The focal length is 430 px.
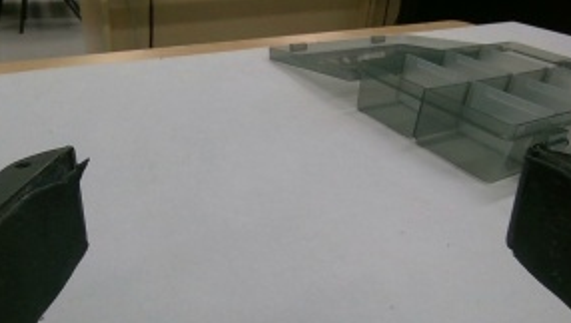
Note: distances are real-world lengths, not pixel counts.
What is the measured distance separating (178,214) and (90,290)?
6.1 centimetres

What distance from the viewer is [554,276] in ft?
0.290

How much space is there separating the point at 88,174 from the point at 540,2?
37.82 inches

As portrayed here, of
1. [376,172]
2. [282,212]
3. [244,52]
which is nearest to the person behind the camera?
[282,212]

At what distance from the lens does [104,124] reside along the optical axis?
0.301 metres

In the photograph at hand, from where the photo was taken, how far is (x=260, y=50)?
1.575 ft

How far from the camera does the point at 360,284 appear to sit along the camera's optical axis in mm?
196

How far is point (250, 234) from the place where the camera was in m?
0.217

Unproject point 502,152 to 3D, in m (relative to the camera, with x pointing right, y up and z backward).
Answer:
(0.131, 0.006, -0.274)

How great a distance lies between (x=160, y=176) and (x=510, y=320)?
7.41 inches

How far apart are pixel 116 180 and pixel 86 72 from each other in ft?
0.613

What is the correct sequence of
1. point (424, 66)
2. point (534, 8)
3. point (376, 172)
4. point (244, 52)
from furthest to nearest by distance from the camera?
point (534, 8) > point (244, 52) > point (424, 66) > point (376, 172)

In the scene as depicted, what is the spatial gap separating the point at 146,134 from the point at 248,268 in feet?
0.472

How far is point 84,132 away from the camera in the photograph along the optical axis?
11.38 inches

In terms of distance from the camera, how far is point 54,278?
7.8 centimetres

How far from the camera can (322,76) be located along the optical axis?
424 millimetres

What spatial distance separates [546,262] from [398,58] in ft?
0.986

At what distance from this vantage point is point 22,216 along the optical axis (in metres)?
0.068

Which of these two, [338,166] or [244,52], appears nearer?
[338,166]

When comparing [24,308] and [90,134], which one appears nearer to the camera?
[24,308]

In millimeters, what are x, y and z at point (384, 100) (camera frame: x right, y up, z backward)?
(74, 46, -336)

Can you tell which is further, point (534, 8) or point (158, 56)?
point (534, 8)

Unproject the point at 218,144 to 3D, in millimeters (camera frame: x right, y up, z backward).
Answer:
(-46, 12, -293)
